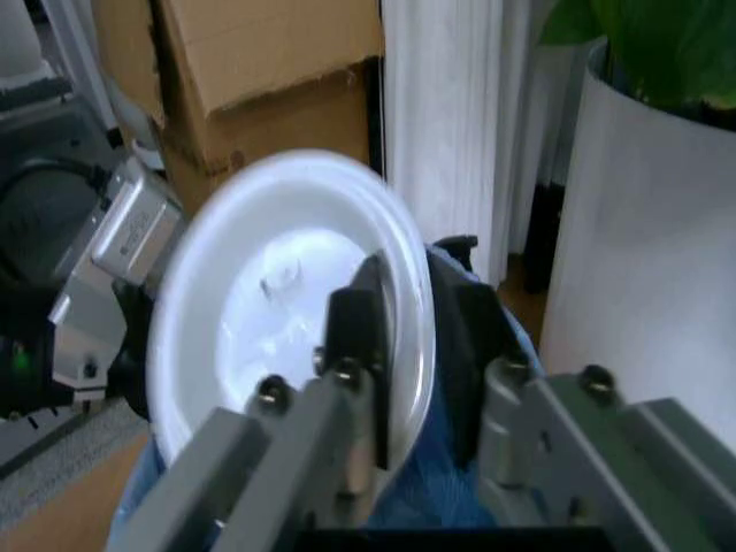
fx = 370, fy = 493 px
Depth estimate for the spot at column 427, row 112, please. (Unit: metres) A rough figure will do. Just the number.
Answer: 0.62
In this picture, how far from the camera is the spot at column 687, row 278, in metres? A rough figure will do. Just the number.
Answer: 0.38
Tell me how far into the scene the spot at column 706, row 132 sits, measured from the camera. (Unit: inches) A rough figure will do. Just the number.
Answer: 13
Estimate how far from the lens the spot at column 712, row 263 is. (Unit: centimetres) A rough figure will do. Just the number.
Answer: 36
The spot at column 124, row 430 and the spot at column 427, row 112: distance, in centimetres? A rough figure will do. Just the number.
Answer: 71
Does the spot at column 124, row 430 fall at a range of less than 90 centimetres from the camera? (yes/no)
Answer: yes
